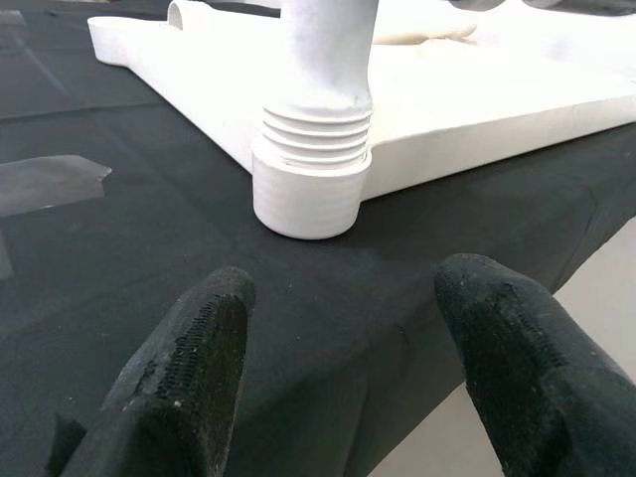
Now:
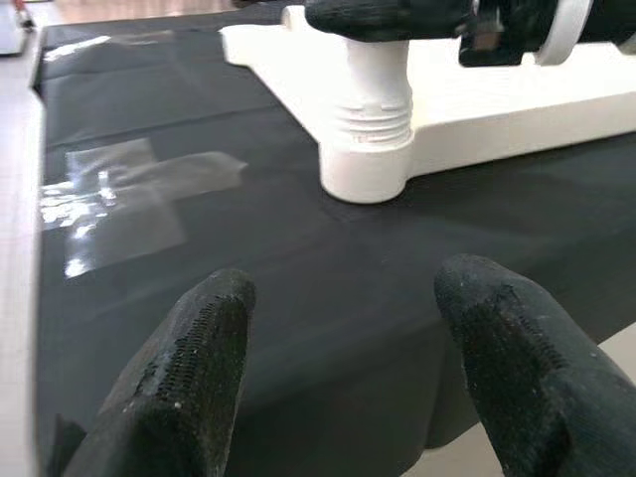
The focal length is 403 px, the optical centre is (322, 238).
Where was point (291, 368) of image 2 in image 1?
hidden
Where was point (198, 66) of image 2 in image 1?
[55, 54]
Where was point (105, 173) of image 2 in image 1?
out of view
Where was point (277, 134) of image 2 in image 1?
[156, 136]
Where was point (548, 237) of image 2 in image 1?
[465, 249]
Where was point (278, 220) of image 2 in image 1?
[155, 240]
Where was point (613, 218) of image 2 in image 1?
[520, 227]
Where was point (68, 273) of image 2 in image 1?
out of view
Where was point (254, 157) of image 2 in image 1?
[124, 162]
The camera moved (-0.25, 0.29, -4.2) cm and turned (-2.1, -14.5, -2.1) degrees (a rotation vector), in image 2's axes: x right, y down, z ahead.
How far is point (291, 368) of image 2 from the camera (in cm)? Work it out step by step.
Same point in image 1: hidden, so can't triangulate
Estimated depth ≈ 16.0 cm
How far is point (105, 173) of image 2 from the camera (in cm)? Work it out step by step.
Same point in image 1: out of view, so can't triangulate
Estimated depth ≈ 28.8 cm
